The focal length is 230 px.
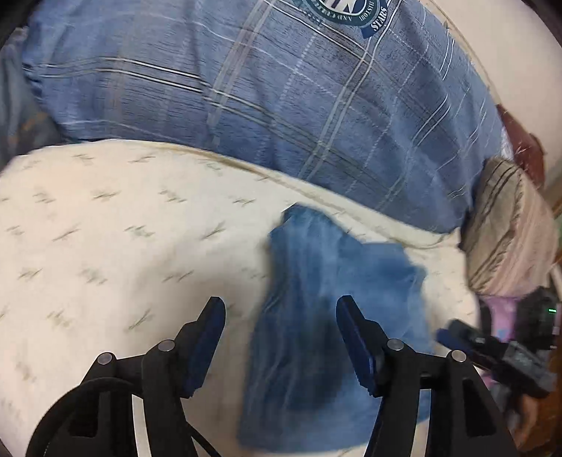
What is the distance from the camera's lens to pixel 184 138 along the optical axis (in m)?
0.26

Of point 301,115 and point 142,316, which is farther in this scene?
point 301,115

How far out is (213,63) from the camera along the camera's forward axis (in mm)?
215

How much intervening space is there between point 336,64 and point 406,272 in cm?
27.5

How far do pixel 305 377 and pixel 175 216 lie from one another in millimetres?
174

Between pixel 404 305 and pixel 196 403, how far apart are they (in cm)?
21.0

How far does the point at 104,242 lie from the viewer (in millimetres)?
149

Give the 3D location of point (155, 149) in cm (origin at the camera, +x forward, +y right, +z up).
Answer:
(21.5, -13.6, 8.8)

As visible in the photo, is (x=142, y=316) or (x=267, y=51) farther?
(x=267, y=51)

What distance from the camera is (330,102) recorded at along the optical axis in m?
0.27

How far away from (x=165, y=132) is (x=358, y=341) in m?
0.30

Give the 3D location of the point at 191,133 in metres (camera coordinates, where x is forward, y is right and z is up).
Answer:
(0.262, -0.113, 0.123)

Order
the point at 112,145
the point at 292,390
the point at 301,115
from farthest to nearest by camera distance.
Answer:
the point at 301,115
the point at 112,145
the point at 292,390

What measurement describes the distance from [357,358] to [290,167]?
0.776ft

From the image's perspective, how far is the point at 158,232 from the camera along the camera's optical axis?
0.18 m

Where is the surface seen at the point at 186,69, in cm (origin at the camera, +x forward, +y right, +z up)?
(20.9, -11.0, 19.0)

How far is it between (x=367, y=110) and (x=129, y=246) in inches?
12.62

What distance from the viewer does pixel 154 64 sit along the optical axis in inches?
7.57

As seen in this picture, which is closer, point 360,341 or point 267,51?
point 360,341

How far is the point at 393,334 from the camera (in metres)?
0.18

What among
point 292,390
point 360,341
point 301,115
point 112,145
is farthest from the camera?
point 301,115

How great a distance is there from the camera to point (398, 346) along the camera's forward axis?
0.07 m

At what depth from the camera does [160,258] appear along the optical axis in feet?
0.57
